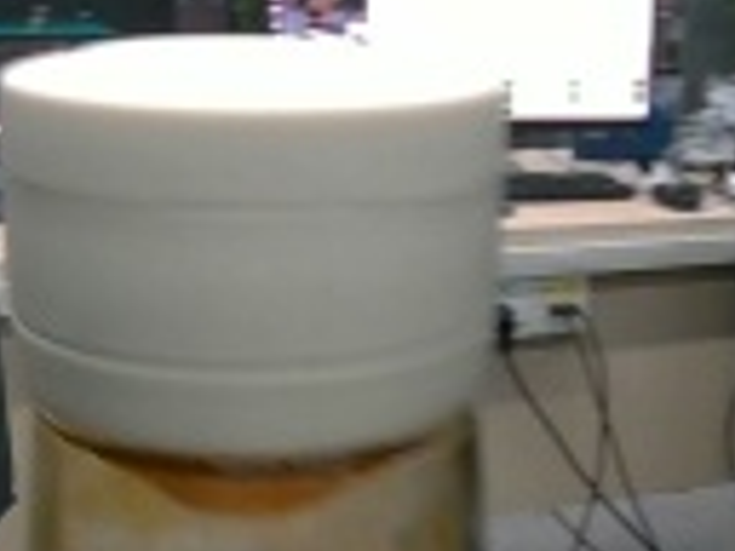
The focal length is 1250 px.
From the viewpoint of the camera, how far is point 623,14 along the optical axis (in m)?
2.08

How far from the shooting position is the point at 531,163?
215.6 centimetres

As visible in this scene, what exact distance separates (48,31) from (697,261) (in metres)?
0.92

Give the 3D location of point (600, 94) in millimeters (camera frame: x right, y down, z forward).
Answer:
(399, -311, 2118)

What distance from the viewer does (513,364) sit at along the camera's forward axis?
1520 millimetres

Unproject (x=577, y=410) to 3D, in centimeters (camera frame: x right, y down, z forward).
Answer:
(26.1, 16.6, 155.7)

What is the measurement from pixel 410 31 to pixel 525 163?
0.30m

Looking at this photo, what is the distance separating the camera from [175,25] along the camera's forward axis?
5.789ft

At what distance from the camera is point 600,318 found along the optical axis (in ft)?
5.06

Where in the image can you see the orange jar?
[249,484]

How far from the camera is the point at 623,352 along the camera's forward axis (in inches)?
61.52

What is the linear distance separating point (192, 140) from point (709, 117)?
1.83 meters

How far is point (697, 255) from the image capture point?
1.54m

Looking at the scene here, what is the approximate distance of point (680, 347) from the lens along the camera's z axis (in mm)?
1586
